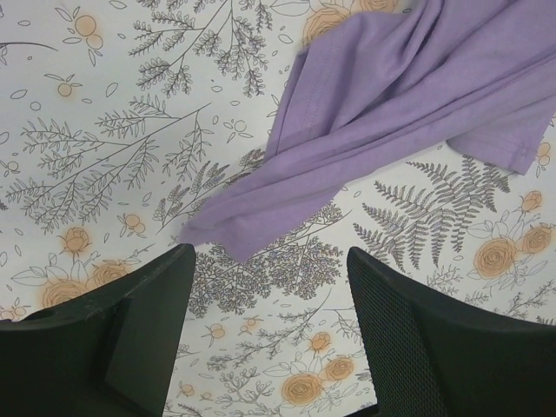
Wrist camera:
> Tell me whether the lavender shirt near (456, 71) is left or right of the end effector.
right
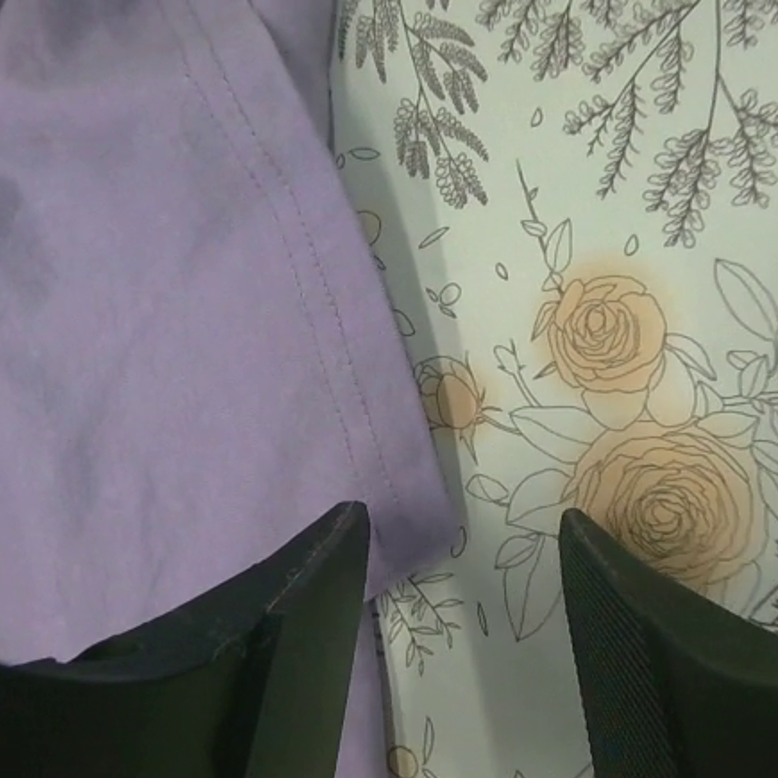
> Tell me whether the lavender shirt near (160, 374) is left or right of the end effector.
left
